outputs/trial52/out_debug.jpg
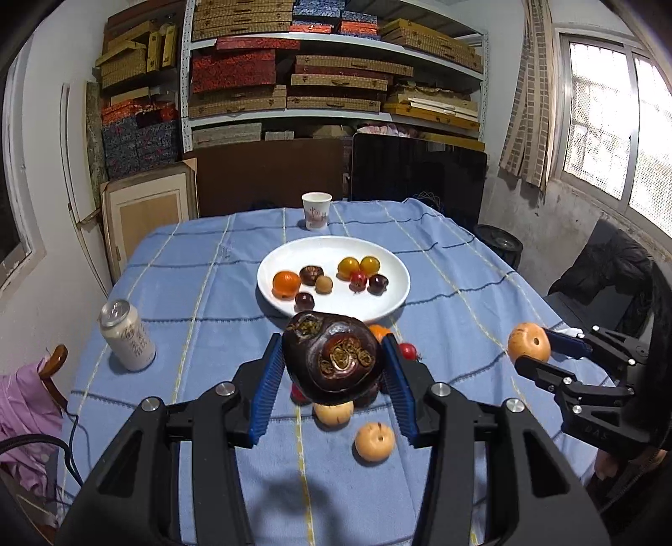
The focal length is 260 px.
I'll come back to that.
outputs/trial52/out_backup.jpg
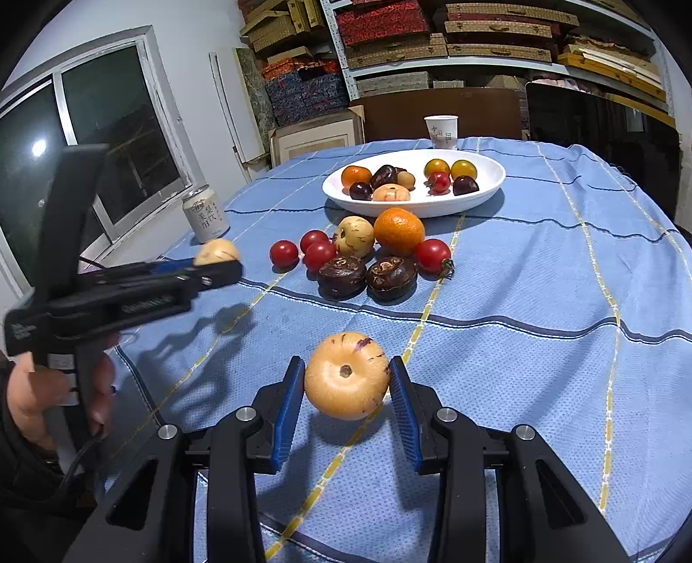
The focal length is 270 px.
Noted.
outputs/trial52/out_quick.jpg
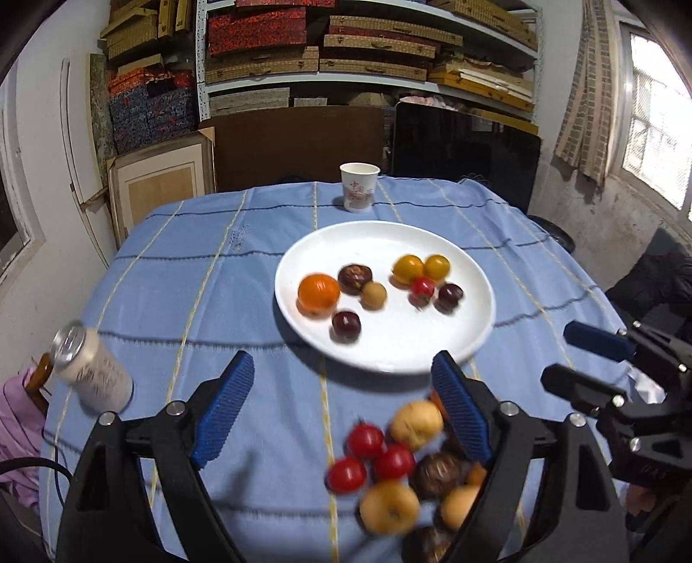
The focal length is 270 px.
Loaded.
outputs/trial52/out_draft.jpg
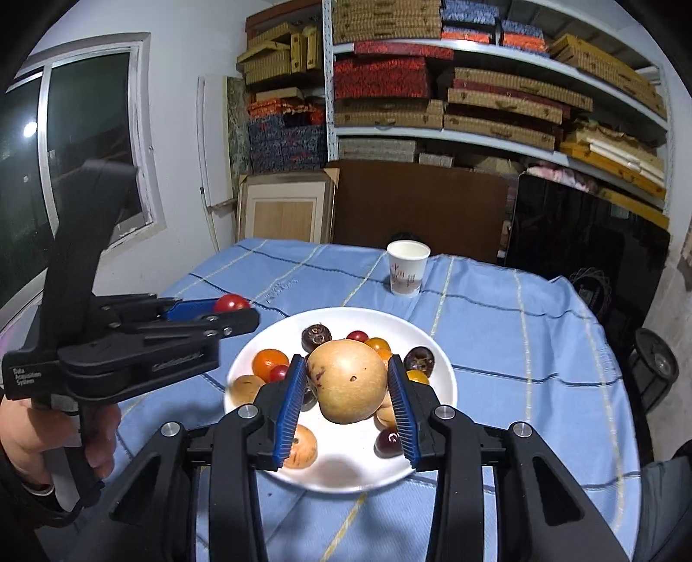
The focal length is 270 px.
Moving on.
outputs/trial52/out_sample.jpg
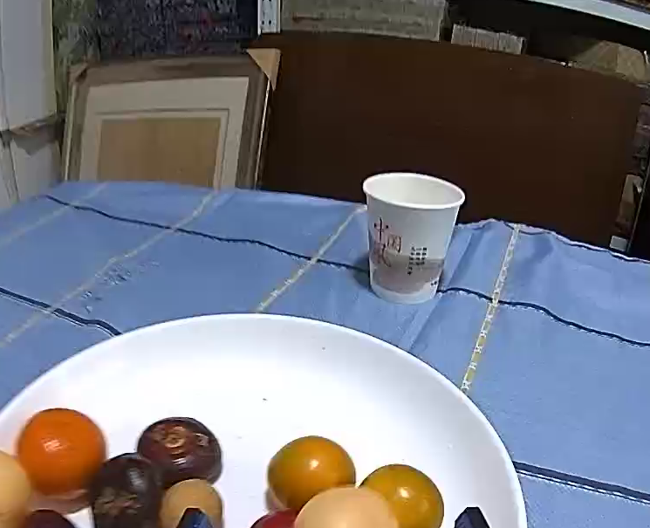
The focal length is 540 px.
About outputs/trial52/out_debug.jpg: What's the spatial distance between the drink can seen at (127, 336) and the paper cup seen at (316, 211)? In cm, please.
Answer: 48.5 cm
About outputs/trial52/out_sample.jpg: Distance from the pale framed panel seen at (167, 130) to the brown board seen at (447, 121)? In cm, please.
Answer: 69.3 cm
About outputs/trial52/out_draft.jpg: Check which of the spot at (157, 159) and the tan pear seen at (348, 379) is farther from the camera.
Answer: The spot at (157, 159)
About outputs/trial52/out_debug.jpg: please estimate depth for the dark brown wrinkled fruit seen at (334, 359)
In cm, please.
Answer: 10.3 cm
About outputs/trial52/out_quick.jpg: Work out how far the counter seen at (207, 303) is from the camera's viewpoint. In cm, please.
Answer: 30.4 cm
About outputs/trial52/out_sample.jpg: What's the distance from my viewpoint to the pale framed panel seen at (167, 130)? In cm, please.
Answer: 133.7 cm
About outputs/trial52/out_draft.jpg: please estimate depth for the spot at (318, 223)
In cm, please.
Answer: 133.5 cm
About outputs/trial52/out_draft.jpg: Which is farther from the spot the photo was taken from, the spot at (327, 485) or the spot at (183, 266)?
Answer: The spot at (183, 266)
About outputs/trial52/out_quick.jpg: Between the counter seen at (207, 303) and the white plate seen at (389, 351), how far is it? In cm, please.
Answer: 22.5 cm
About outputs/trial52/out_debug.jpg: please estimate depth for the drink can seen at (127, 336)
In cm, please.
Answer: 24.5 cm
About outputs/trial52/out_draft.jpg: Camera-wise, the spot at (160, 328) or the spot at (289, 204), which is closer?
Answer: The spot at (160, 328)
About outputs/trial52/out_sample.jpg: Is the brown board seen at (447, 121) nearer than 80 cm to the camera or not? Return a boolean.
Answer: False
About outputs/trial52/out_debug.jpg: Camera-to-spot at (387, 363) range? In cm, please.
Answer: 10.4 cm
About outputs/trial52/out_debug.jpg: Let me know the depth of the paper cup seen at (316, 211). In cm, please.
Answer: 60.8 cm
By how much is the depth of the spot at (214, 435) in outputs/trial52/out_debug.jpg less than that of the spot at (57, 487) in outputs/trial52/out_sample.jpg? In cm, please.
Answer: 15.0 cm
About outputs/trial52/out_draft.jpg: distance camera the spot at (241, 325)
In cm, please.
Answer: 17.2 cm
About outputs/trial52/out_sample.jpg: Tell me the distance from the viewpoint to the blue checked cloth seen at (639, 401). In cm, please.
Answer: 30.9 cm
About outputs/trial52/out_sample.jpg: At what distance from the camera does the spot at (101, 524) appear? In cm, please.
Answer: 18.6 cm
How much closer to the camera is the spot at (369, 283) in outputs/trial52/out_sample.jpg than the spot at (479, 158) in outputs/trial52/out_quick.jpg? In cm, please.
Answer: 75.9 cm
